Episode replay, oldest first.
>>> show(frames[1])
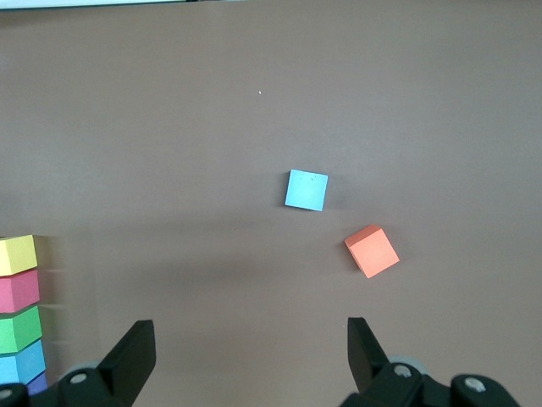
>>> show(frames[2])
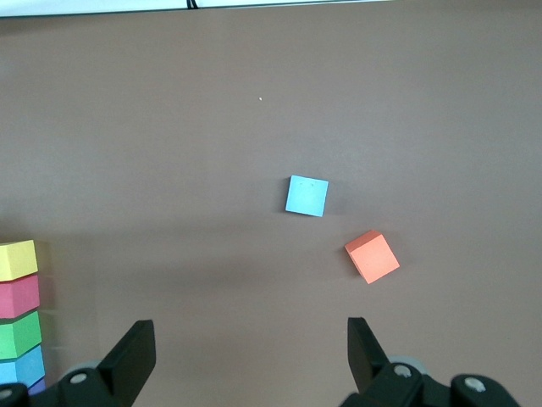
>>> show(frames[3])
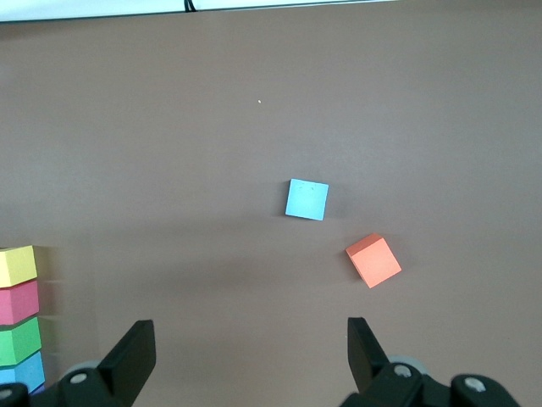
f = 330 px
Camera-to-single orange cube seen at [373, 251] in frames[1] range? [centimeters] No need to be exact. 54 centimeters
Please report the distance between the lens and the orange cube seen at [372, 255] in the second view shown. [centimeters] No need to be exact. 54 centimeters
